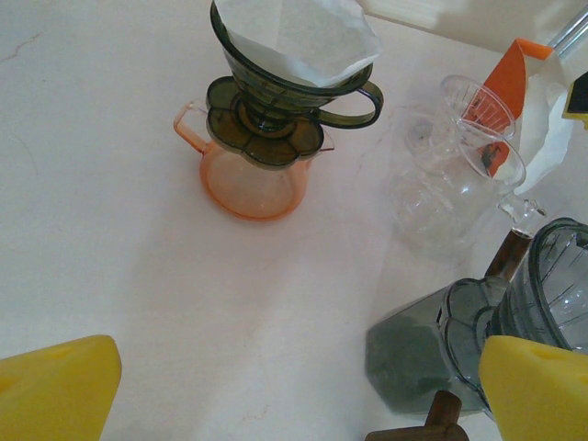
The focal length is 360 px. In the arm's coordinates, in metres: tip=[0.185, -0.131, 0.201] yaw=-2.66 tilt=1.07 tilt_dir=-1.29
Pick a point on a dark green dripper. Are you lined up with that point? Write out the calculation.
Dark green dripper: at (265, 87)
Where the gripper would land if lowered straight down: (203, 418)
Gap right in the image ≈ -0.006 m, after correcting for the viewing angle (in raw pixels, the point is right of the landing spot)
Gap up in the image ≈ 0.160 m
Image right, in the arm's axes = (cos(yaw), sin(yaw)) = (cos(-2.66), sin(-2.66)) = (-0.886, -0.463)
Image up, in the arm's axes = (-sin(yaw), cos(yaw)) = (0.463, -0.886)
Move = gap right × image right + gap up × image up = -0.006 × (-0.886, -0.463) + 0.160 × (0.463, -0.886) = (0.079, -0.139) m
New position = tip + move = (0.185, -0.131) + (0.079, -0.139) = (0.264, -0.270) m
Length of the move = √(0.079² + (-0.139)²) = 0.160 m
Lined up (within 0.02 m)? 0.160 ≥ 0.02, so no
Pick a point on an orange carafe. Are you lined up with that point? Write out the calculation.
Orange carafe: at (253, 185)
Where the gripper would land if lowered straight down: (203, 418)
Gap right in the image ≈ 0.018 m
Gap up in the image ≈ 0.197 m
Image right, in the arm's axes = (cos(yaw), sin(yaw)) = (cos(-2.66), sin(-2.66)) = (-0.886, -0.463)
Image up, in the arm's axes = (-sin(yaw), cos(yaw)) = (0.463, -0.886)
Move = gap right × image right + gap up × image up = 0.018 × (-0.886, -0.463) + 0.197 × (0.463, -0.886) = (0.075, -0.183) m
New position = tip + move = (0.185, -0.131) + (0.075, -0.183) = (0.260, -0.314) m
Length of the move = √(0.075² + (-0.183)²) = 0.198 m
Lined up (within 0.02 m)? 0.198 ≥ 0.02, so no
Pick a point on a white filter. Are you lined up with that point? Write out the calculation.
White filter: at (303, 37)
Where the gripper would land if lowered straight down: (203, 418)
Gap right in the image ≈ 0.014 m
Gap up in the image ≈ 0.204 m
Image right, in the arm's axes = (cos(yaw), sin(yaw)) = (cos(-2.66), sin(-2.66)) = (-0.886, -0.463)
Image up, in the arm's axes = (-sin(yaw), cos(yaw)) = (0.463, -0.886)
Move = gap right × image right + gap up × image up = 0.014 × (-0.886, -0.463) + 0.204 × (0.463, -0.886) = (0.082, -0.187) m
New position = tip + move = (0.185, -0.131) + (0.082, -0.187) = (0.267, -0.318) m
Length of the move = √(0.082² + (-0.187)²) = 0.204 m
Lined up (within 0.02 m)? 0.204 ≥ 0.02, so no
